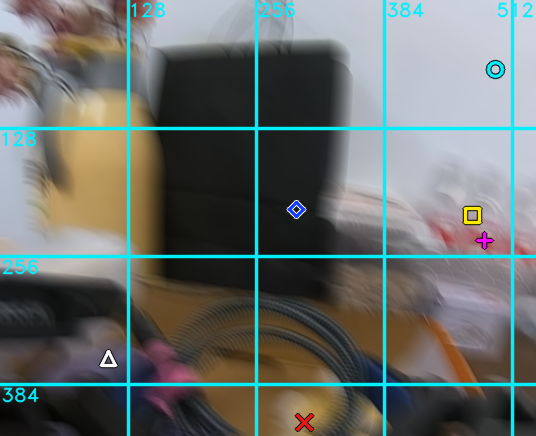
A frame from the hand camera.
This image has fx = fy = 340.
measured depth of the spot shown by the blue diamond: 39.6cm
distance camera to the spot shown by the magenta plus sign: 39.9cm
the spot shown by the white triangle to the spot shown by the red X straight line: 16.1cm
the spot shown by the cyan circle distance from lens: 39.6cm
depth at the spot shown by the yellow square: 41.0cm
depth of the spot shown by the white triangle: 23.2cm
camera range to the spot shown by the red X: 16.6cm
